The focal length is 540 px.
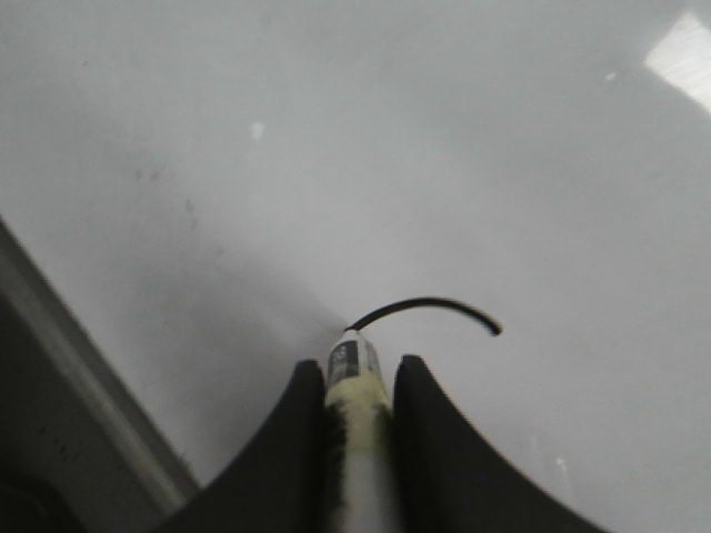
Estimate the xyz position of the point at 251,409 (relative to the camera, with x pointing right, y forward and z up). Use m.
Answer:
(-0.041, 0.206, -0.058)

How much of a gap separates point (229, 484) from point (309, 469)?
0.01 metres

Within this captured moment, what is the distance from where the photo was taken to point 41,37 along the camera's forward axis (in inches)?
9.20

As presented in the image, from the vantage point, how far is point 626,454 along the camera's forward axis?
172 mm

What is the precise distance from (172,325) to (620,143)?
17.2 cm

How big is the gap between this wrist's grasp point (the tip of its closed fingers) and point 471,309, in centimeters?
7.6

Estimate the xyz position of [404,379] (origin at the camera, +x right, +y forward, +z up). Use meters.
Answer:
(0.008, 0.103, -0.023)

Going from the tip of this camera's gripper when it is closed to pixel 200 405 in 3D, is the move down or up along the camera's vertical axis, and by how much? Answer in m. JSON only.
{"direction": "down", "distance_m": 0.026}

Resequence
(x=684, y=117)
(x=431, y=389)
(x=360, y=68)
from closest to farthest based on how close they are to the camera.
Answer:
1. (x=431, y=389)
2. (x=684, y=117)
3. (x=360, y=68)

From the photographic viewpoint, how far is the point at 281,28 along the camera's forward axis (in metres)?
0.20

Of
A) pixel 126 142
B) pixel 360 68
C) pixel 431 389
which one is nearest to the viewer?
pixel 431 389

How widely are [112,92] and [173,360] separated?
111 mm

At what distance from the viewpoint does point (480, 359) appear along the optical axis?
0.603 feet

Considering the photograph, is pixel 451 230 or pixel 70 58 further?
pixel 70 58

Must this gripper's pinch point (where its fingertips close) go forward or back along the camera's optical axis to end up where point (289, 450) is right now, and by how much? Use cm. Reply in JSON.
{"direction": "back", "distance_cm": 3.8}

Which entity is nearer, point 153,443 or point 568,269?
point 568,269

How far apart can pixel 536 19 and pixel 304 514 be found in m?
0.17

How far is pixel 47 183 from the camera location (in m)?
0.23

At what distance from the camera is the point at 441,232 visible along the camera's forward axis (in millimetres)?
187

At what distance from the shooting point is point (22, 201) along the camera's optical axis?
23.2 cm

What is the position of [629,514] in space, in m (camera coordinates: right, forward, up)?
(0.084, 0.172, -0.081)

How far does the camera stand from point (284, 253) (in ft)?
0.66

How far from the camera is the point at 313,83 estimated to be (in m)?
0.20

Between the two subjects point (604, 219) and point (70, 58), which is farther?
point (70, 58)

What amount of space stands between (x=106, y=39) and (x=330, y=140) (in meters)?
0.11

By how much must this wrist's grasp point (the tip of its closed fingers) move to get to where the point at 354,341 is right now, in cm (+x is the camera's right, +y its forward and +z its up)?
(-0.2, 1.6, 1.1)

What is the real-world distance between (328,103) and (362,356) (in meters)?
0.11
